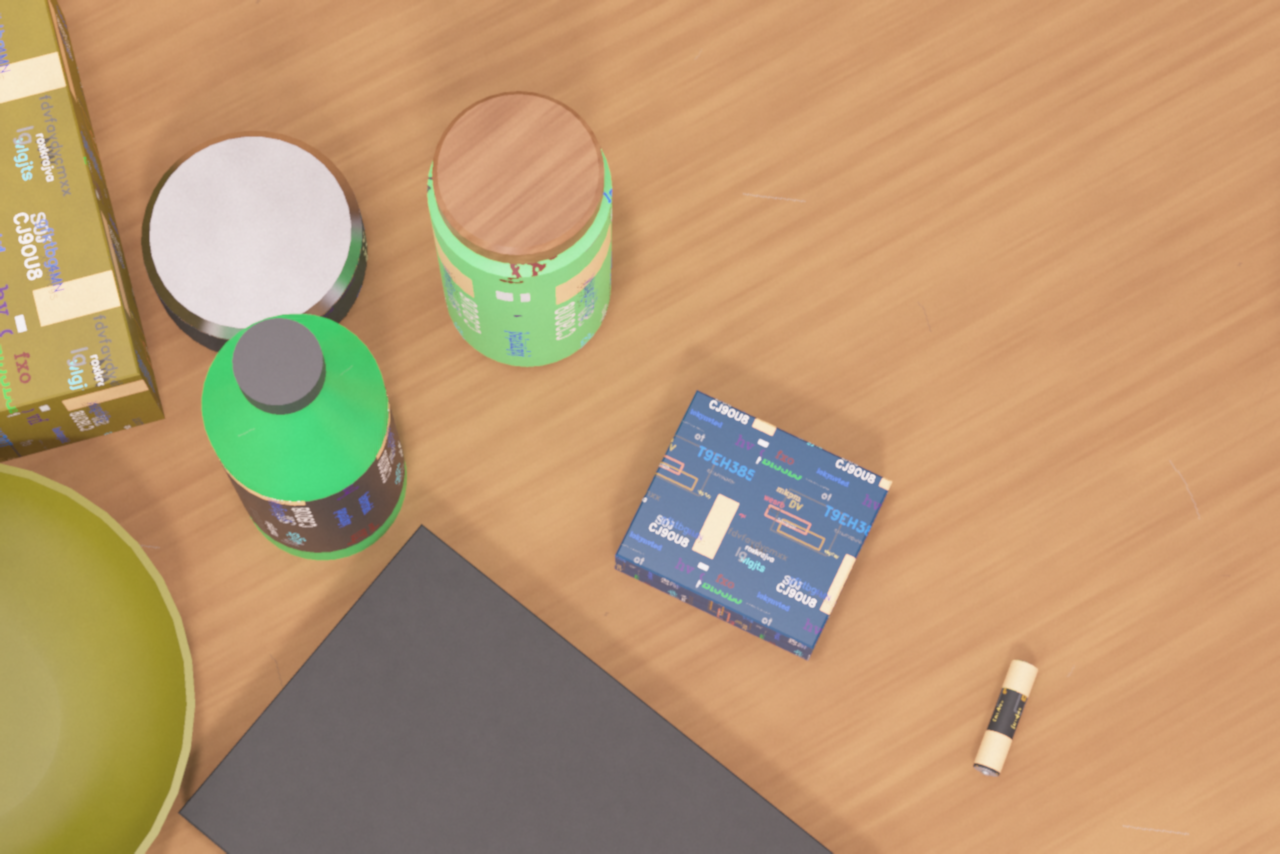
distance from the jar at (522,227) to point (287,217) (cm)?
14.9
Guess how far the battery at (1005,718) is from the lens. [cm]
111.5
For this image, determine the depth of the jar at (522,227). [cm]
102.1
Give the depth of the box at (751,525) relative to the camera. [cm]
111.5
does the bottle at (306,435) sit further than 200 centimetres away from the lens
No
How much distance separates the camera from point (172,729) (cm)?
109.2
